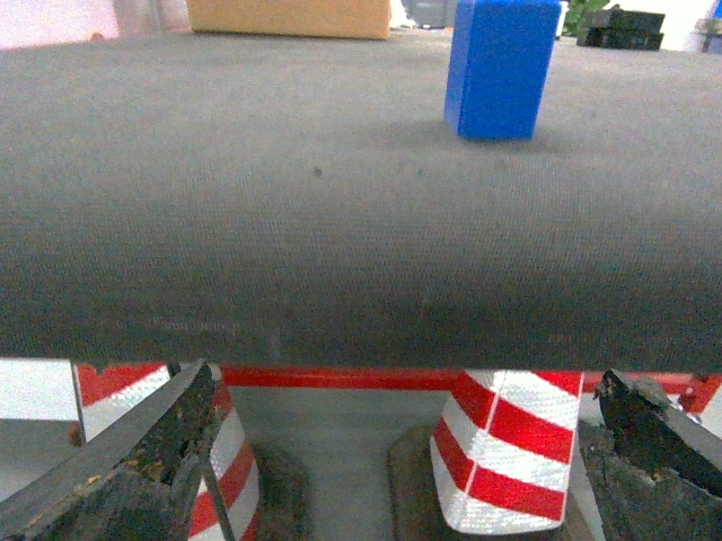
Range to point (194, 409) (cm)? 9.0
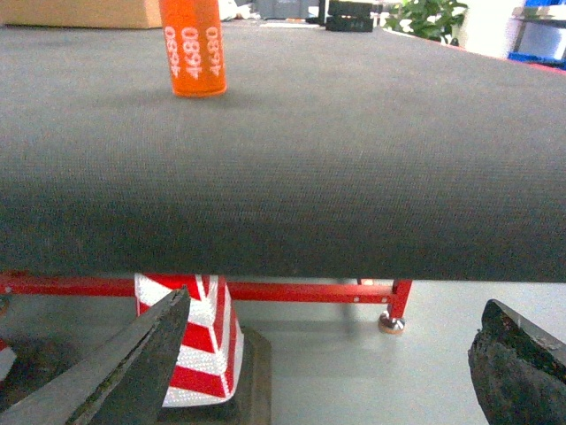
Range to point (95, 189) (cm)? 18.9
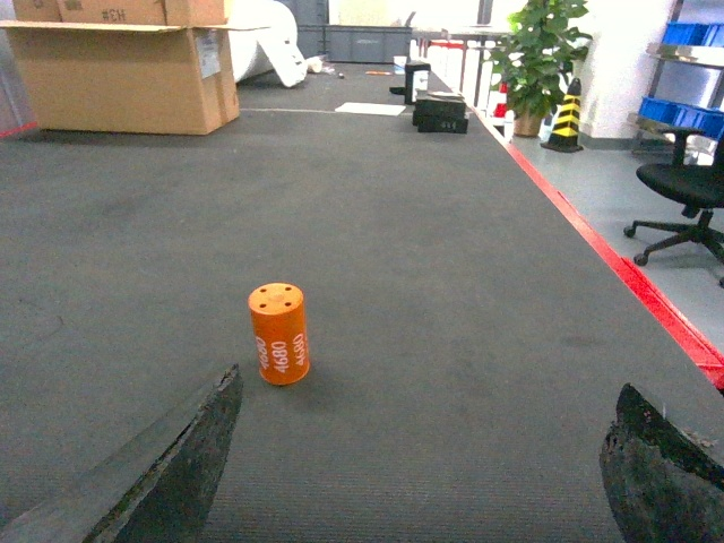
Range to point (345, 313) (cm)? 49.7
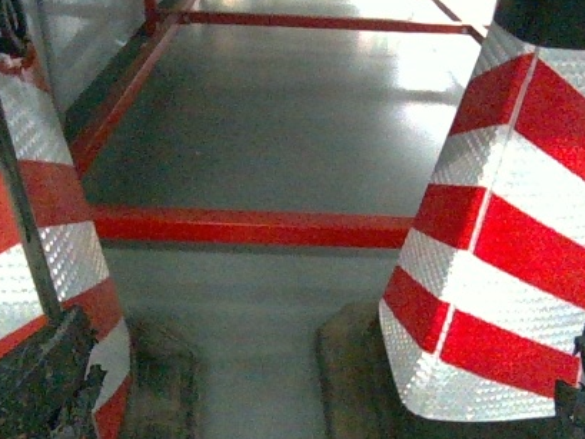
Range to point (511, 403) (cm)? 64.8
